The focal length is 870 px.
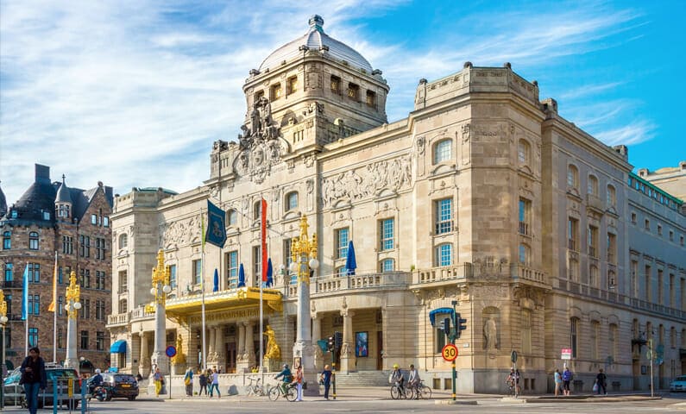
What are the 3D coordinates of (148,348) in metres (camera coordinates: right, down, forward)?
(-17.55, 12.83, 78.50)

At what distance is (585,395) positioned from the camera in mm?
48844

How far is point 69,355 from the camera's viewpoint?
66562 millimetres

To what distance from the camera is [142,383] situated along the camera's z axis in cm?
6625

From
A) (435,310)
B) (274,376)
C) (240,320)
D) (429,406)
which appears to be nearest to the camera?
(429,406)

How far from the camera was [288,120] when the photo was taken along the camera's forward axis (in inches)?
2756

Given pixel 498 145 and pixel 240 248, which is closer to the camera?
pixel 498 145

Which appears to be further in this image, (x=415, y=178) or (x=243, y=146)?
(x=243, y=146)

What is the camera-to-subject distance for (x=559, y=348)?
2200 inches

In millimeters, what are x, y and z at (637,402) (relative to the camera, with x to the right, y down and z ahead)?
(14138, 9391, 41719)

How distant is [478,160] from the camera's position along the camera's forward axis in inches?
2110

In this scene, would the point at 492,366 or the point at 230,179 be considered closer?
the point at 492,366

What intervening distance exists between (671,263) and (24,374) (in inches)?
2627

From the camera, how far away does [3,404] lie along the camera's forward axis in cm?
3120

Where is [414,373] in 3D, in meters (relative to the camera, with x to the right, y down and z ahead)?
(3.57, 8.28, 43.28)

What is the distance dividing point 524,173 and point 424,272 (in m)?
9.00

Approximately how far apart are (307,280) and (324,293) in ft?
47.2

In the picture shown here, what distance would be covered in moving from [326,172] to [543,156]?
16345mm

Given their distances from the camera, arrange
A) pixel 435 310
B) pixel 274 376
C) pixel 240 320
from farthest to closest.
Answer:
1. pixel 240 320
2. pixel 435 310
3. pixel 274 376

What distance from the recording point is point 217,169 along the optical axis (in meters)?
75.4

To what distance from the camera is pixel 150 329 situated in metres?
76.2

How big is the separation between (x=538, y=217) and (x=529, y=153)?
4.26m

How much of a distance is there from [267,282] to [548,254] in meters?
21.5
